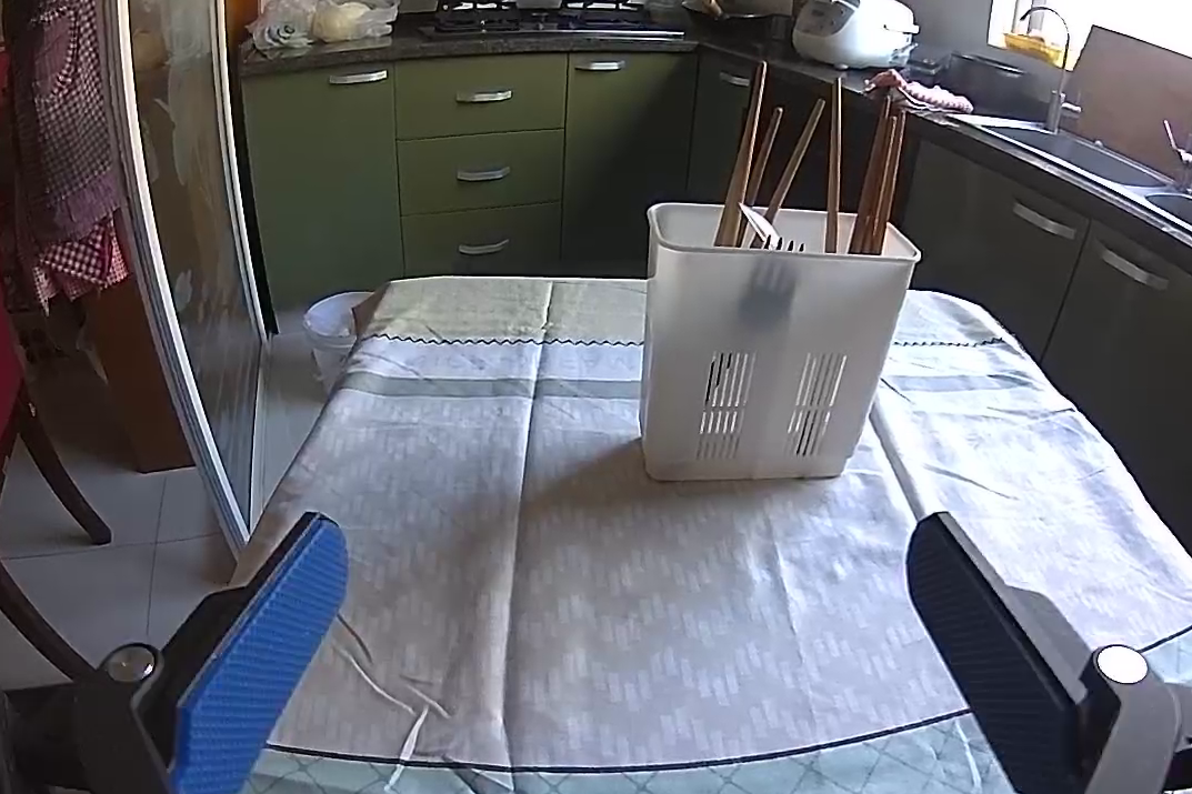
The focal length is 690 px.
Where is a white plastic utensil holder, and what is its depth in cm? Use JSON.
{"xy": [773, 359], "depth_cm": 36.7}
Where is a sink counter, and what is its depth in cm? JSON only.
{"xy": [1187, 203], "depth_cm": 95.9}
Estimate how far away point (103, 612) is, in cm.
94.4
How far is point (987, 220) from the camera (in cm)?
106.9
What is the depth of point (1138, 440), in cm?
82.4
